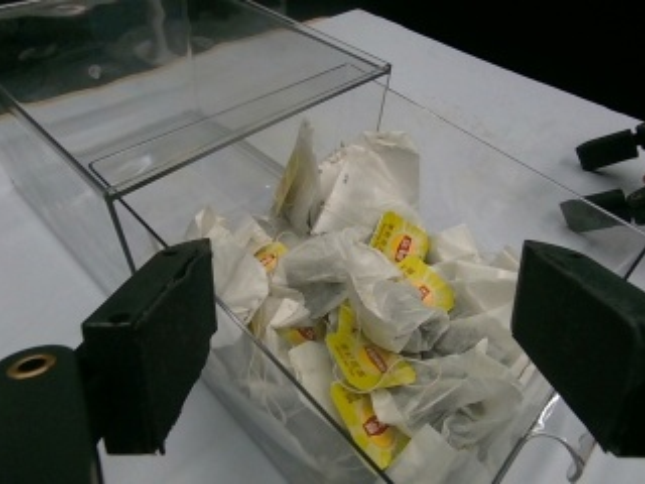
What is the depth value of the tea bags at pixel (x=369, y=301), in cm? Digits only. 15.0
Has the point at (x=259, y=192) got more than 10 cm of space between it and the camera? yes
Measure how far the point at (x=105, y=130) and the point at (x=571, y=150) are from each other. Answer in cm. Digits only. 39.2
